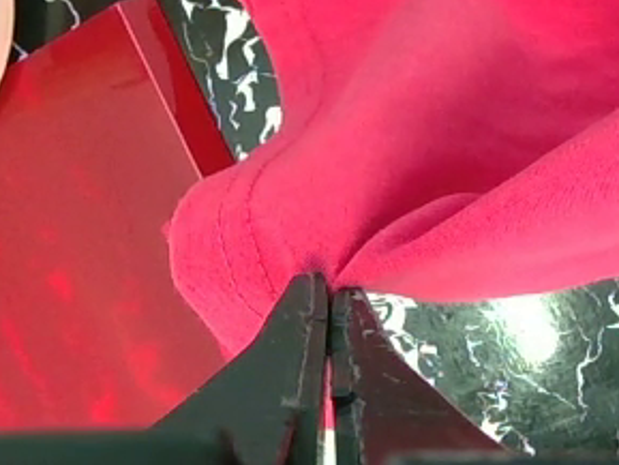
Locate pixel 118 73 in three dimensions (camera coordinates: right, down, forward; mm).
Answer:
(-92, -77, 406)

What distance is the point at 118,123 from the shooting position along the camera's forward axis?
0.41 meters

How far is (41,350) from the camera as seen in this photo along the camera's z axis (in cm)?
47.7

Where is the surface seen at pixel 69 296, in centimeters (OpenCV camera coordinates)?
(-13.0, 3.4, 46.0)

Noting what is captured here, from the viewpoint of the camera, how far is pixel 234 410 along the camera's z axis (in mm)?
87

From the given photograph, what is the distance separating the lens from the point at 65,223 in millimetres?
447

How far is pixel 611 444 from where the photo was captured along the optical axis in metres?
0.40

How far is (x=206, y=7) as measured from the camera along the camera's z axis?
395mm

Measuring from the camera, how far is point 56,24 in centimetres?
42.1

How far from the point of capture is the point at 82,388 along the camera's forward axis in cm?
47.7

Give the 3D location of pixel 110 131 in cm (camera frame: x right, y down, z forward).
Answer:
(-9.9, -5.1, 41.9)

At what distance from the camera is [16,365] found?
1.597 feet

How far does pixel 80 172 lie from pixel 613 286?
0.27m
